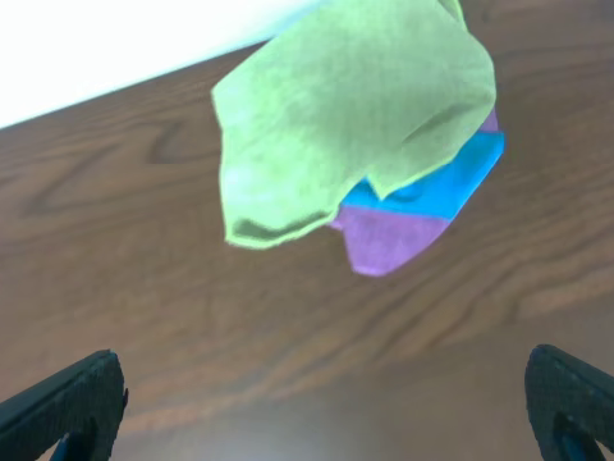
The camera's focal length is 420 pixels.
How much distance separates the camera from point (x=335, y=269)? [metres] 0.37 m.
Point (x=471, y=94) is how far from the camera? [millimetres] The depth is 329 mm.
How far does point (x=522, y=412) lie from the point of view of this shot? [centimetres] 32 cm, roughly.
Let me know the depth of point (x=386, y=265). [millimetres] The depth is 349 mm.
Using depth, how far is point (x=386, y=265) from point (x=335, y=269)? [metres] I'd say 0.05 m.
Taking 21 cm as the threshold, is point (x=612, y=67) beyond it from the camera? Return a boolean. True
